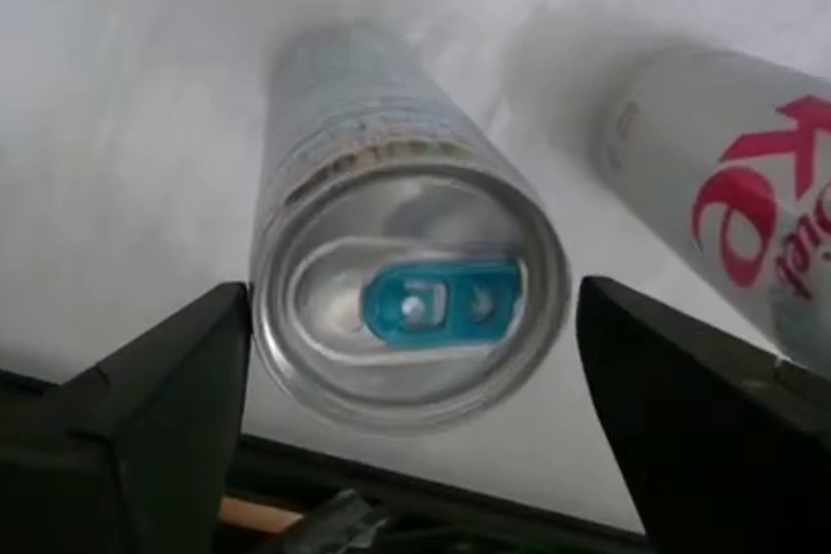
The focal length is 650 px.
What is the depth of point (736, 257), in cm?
16.1
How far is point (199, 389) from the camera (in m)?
0.076
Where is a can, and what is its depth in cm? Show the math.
Position in the image: (409, 271)
Opposite edges: (258, 214), (561, 249)
Apparent size = sqrt((561 - 258)^2 + (249 - 214)^2) = 305 px
Real size: about 4.9 cm
Distance = focal length * real size / apparent size = 650 * 4.9 / 305 = 10.4 cm
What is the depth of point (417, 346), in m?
0.107
